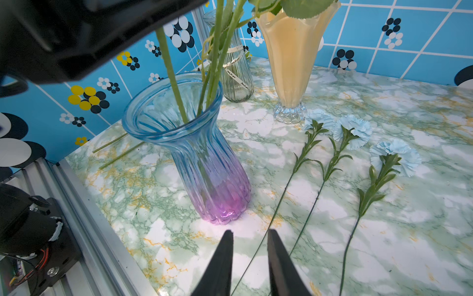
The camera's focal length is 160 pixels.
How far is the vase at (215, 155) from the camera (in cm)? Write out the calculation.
True size ≈ 21.0 cm
Edges: (153, 84), (250, 196)
Size in pixels = √((250 - 153)² + (196 - 84)²) = 148 px
Depth = focal length × true size / size in pixels = 160 × 21.0 / 148 = 22.7 cm
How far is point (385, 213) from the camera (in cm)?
27.8
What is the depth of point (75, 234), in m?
0.32
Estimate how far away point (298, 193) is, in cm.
32.1
